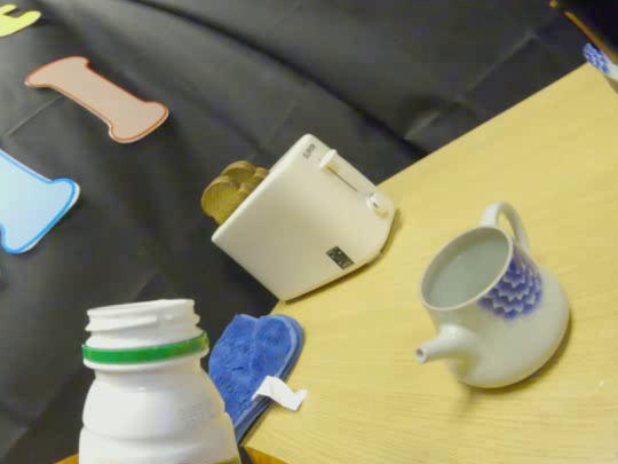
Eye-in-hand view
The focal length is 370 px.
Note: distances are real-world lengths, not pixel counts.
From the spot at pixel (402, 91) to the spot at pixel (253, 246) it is 42 centimetres.
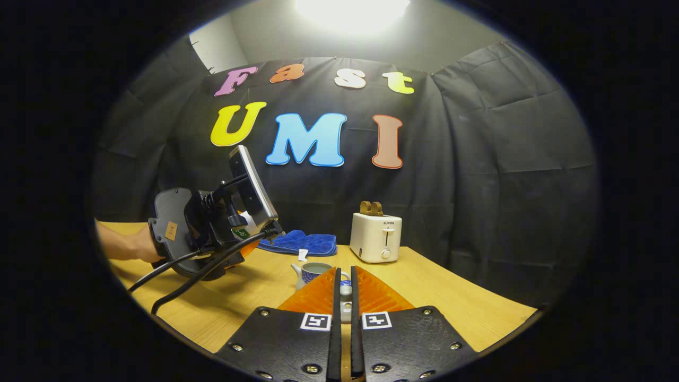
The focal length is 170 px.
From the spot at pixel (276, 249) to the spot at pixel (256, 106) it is 83 centimetres.
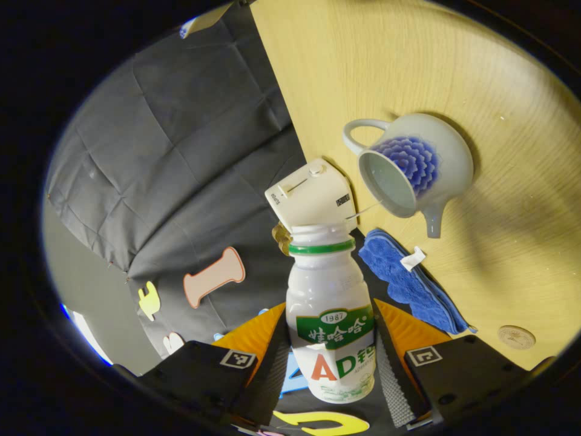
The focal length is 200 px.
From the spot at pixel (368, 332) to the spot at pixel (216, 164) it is 57 centimetres.
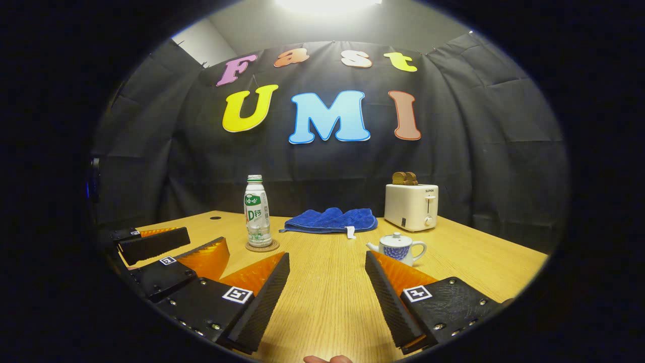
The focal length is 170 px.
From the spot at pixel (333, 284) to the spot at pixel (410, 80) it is 105 centimetres.
